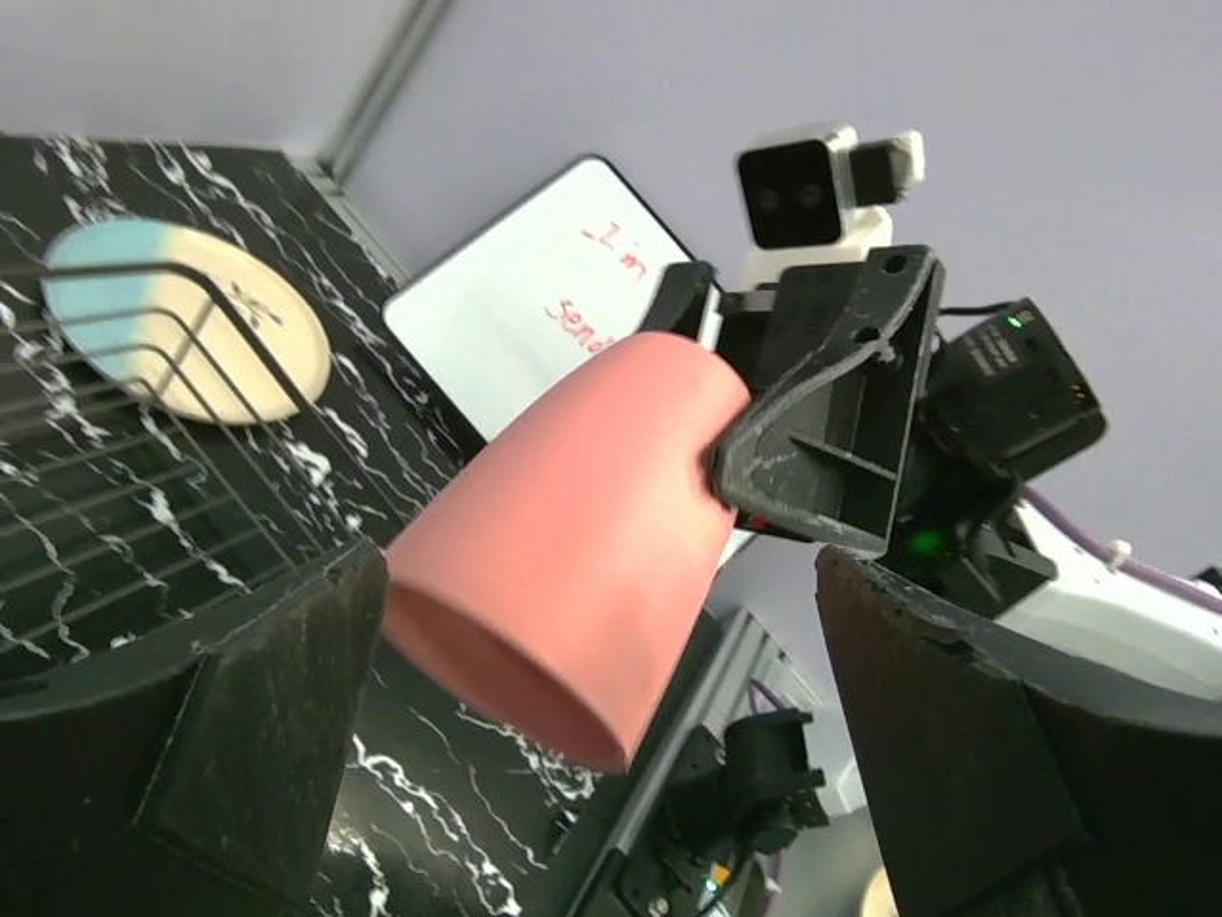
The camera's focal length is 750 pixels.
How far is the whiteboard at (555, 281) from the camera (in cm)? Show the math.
Physical size ≈ 28.7 cm
Endpoints: (431, 376), (650, 210)
Size in pixels = √((650 − 431)² + (376 − 210)²) = 275 px
Distance = focal length × physical size / size in pixels = 750 × 28.7 / 275 = 78.3 cm
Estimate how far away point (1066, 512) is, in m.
0.734
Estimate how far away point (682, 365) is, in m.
0.204
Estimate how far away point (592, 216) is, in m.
0.772
